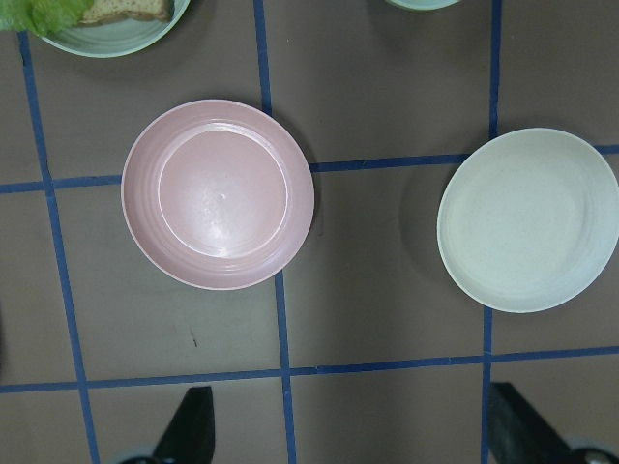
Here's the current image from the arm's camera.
How far is the cream plate near 527,220 from where the picture was taken?
[A] 50.4 centimeters
[B] 96.1 centimeters
A

the pink plate near 217,193 further than 20 centimeters from cam
[A] Yes
[B] No
A

Is it more than 93 centimeters from the camera to pixel 54,446?
[A] No
[B] Yes
A

How far is pixel 272,290 from where the picture was taken?
[A] 52.7 centimeters
[B] 114.3 centimeters
A

Determine whether pixel 81,254 is located at a distance greater than 100 centimeters from the camera.
[A] Yes
[B] No
B

What's the camera's distance to pixel 305,317?
[A] 108.0 centimeters
[B] 26.5 centimeters
[C] 53.4 centimeters
C

What's the distance from my viewpoint to pixel 239,217?
[A] 50.3 centimeters
[B] 105.8 centimeters
[C] 468.3 centimeters
[D] 222.6 centimeters
A

How far does pixel 261,350 lie from the point of view of this shot?
[A] 18.2 centimeters
[B] 93.5 centimeters
[C] 31.4 centimeters
[D] 54.2 centimeters
D

